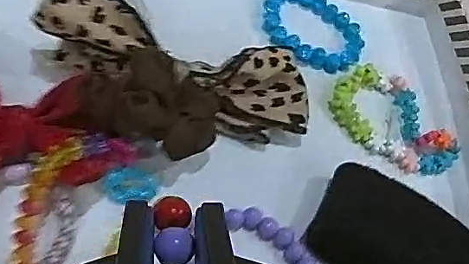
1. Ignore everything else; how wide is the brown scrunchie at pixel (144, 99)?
approx. 1.6 inches
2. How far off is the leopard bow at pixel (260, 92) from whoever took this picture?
approx. 10.6 inches
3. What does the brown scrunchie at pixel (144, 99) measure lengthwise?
approx. 2.4 inches
